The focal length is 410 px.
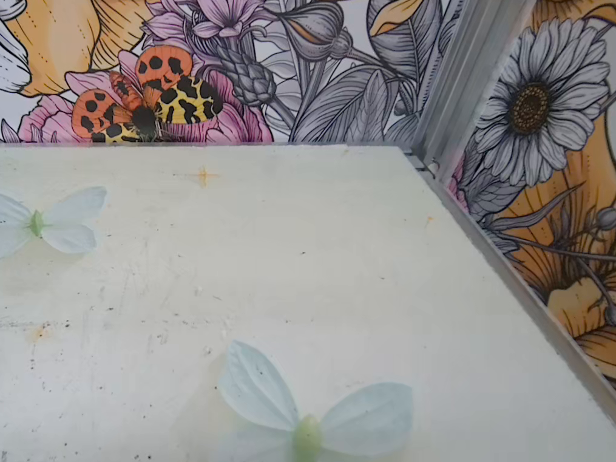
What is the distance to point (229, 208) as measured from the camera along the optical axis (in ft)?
1.056

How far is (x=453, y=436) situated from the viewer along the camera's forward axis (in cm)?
21.9

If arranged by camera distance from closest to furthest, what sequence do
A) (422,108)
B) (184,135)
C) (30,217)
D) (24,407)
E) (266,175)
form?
(24,407) < (30,217) < (266,175) < (184,135) < (422,108)

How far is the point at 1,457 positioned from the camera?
150 mm

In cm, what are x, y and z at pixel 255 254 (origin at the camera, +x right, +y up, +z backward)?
(-3.9, -1.7, -28.8)

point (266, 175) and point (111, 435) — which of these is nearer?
point (111, 435)

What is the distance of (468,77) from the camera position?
462mm

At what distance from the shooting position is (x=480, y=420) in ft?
0.754

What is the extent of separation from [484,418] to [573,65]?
27.1 centimetres

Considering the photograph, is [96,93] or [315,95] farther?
[315,95]

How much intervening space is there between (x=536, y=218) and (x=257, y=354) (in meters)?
0.286

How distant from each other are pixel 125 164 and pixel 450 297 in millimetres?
273

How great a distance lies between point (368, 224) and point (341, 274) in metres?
0.061

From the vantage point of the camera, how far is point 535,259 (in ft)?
1.324

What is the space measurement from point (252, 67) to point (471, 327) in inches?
11.46

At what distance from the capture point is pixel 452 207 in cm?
37.9

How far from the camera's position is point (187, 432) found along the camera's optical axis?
18.3 cm

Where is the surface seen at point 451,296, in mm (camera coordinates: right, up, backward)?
(90, -43, -298)

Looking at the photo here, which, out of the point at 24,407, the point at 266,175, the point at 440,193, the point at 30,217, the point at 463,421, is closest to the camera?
the point at 24,407

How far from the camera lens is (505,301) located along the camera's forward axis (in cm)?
30.6

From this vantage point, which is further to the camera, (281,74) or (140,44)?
(281,74)

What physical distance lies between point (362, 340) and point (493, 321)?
9.0cm

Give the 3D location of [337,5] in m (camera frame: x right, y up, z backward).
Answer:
(0.020, 0.187, -0.411)
